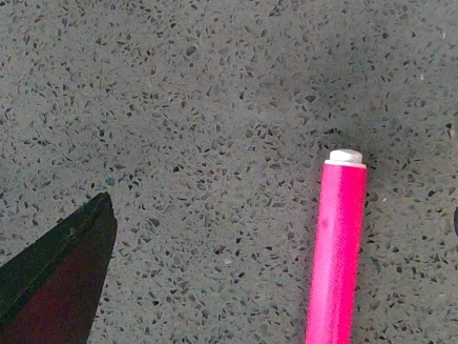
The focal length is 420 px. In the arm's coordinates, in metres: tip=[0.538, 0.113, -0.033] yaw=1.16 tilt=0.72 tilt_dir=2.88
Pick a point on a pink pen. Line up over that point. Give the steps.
Pink pen: pixel (338, 266)
Going straight down, the gripper lands at: (283, 202)
Gap right in the image ≈ 0.019 m
Gap up in the image ≈ -0.022 m
Image right, in the arm's axes = (cos(yaw), sin(yaw)) = (cos(1.16), sin(1.16)) = (0.399, 0.917)
Image up, in the arm's axes = (-sin(yaw), cos(yaw)) = (-0.917, 0.399)
Move = gap right × image right + gap up × image up = 0.019 × (0.399, 0.917) + (-0.022) × (-0.917, 0.399) = (0.028, 0.009) m
New position = tip + move = (0.538, 0.113) + (0.028, 0.009) = (0.566, 0.122) m
Distance to move = √(0.028² + 0.009²) = 0.029 m
Lined up before the move (within 0.02 m)? 0.029 ≥ 0.02, so no
